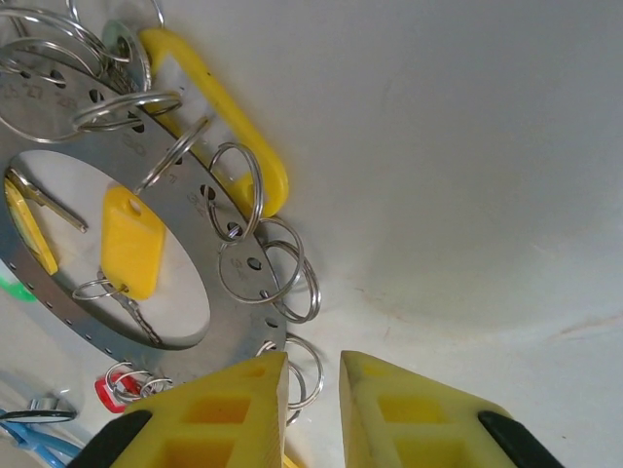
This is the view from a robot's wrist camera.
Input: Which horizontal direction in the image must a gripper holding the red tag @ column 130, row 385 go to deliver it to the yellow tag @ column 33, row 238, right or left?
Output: left
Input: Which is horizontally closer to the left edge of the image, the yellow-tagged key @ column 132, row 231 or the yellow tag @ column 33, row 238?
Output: the yellow tag
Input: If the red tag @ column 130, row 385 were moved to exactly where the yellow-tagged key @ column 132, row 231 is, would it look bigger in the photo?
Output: yes
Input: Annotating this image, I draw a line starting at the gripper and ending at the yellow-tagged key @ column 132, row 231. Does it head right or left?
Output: left
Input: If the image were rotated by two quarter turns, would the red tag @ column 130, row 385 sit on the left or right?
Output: right
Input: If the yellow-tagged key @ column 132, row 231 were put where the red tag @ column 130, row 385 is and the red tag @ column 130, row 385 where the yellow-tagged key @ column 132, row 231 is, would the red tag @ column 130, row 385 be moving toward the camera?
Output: yes
